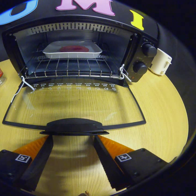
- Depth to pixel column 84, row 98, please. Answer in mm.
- Estimated at 199 millimeters.
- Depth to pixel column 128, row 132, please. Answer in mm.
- Estimated at 183 millimeters.
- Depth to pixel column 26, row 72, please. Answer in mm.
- Estimated at 151 millimeters.
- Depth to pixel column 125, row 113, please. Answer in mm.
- Estimated at 208 millimeters.
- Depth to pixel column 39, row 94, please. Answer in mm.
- Estimated at 173 millimeters.
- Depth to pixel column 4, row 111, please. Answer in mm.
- Estimated at 124 millimeters.
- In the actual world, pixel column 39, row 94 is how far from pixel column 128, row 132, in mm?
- Close to 232 millimeters.
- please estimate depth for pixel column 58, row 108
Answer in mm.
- It's 171 millimeters away.
